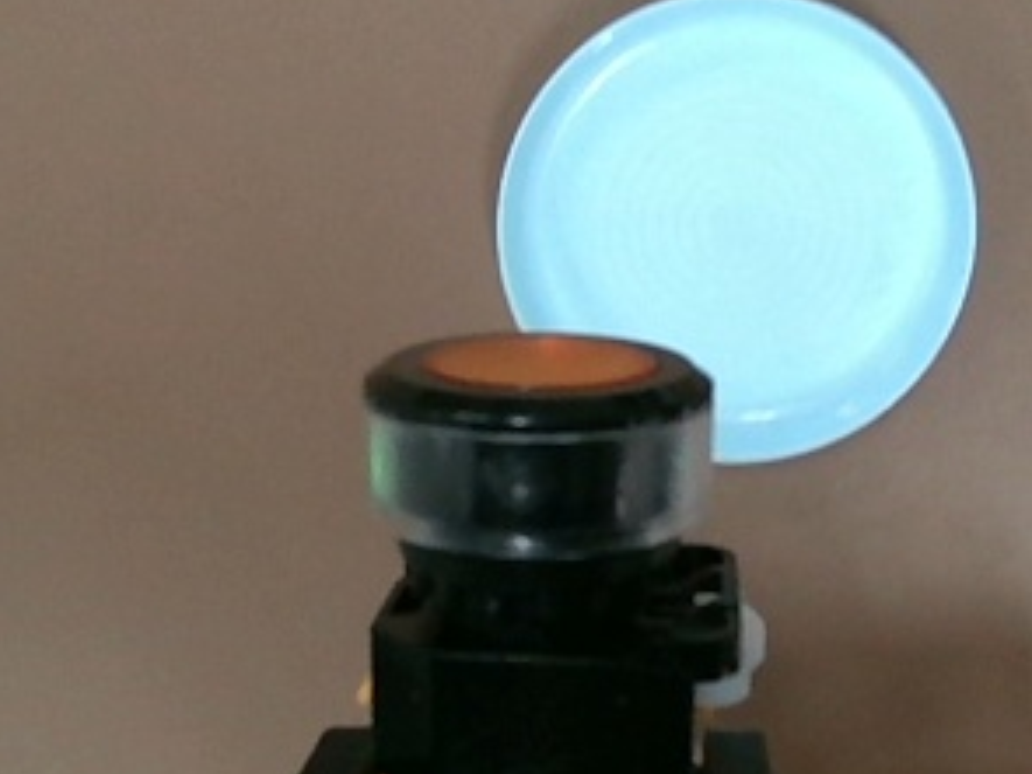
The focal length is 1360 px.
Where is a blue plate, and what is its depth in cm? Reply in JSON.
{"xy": [739, 187], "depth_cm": 53.8}
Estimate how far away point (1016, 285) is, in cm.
54.7
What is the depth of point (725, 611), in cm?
13.8
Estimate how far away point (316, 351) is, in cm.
57.2
